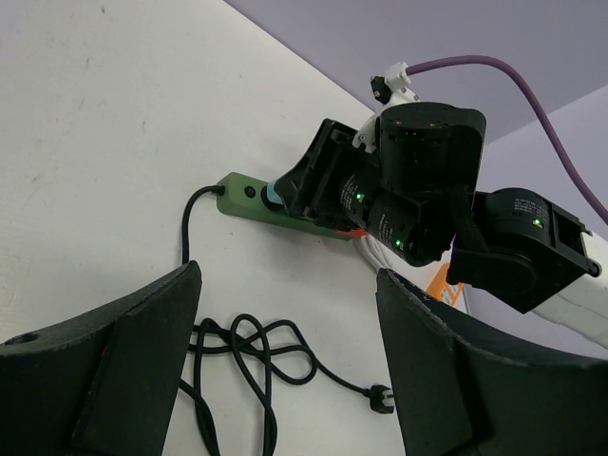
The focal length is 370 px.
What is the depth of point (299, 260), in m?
0.526
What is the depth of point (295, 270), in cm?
51.5
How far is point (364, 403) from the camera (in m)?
0.516
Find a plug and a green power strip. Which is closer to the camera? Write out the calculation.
Plug: at (381, 396), depth: about 52.3 cm
Green power strip: at (239, 201), depth: about 45.2 cm
Depths: 45.2 < 52.3
Closer: green power strip
